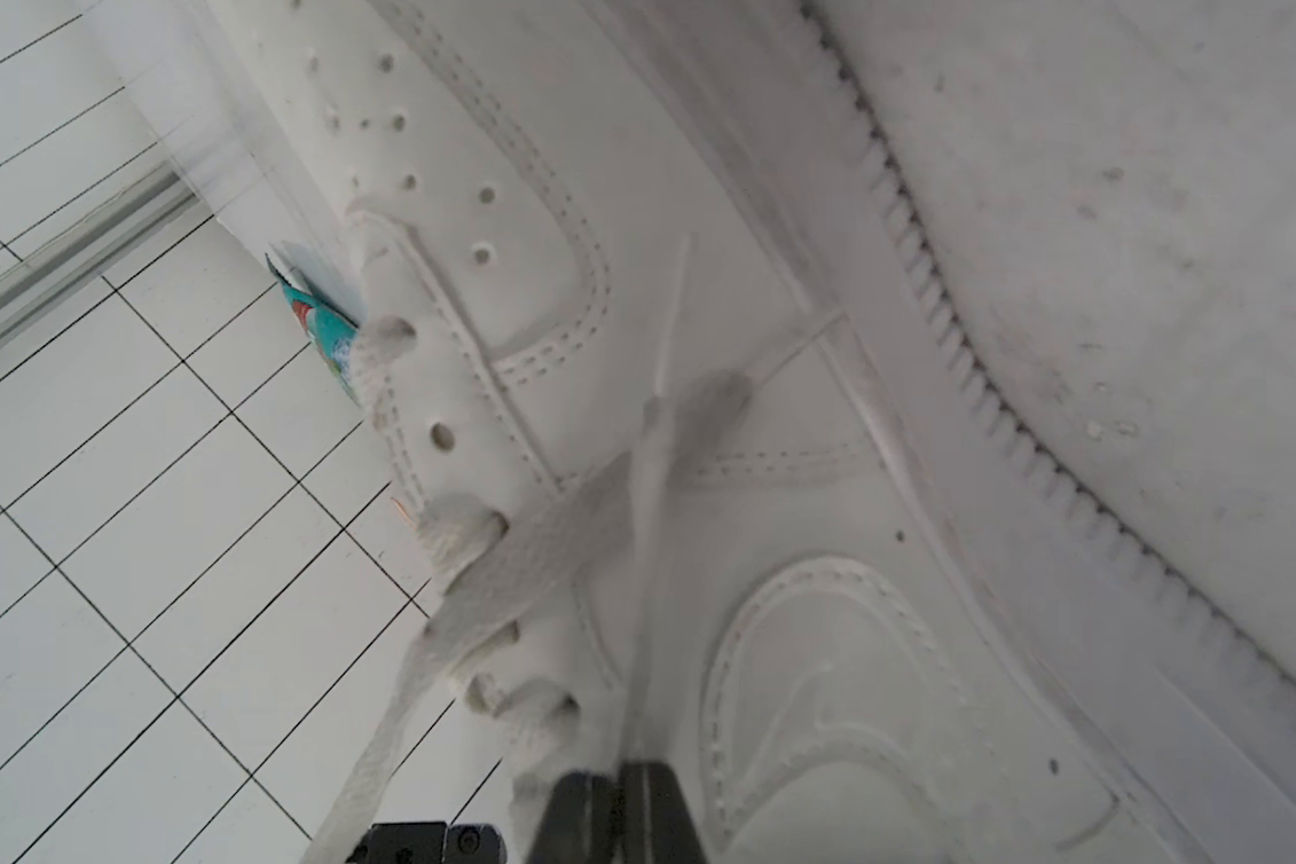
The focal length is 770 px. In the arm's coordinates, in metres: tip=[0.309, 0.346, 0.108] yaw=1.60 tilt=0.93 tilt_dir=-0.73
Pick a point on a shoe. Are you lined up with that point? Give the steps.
Shoe: at (1051, 834)
Spot straight below the gripper: (714, 680)
Error right in the picture ≈ 0.045 m
Error up in the picture ≈ -0.011 m
Picture right, in the arm's axes = (cos(yaw), sin(yaw)) = (cos(1.60), sin(1.60)) = (-0.029, 1.000)
Picture up, in the arm's axes = (-sin(yaw), cos(yaw)) = (-1.000, -0.029)
Move = error right · picture right + error up · picture up = 0.045 · (-0.029, 1.000) + (-0.011) · (-1.000, -0.029) = (0.010, 0.045) m
Goal = tip + move = (0.309, 0.346) + (0.010, 0.045) = (0.319, 0.391) m
Length of the move = √(0.010² + 0.045²) = 0.046 m
Lined up (within 0.02 m)? 0.046 ≥ 0.02, so no
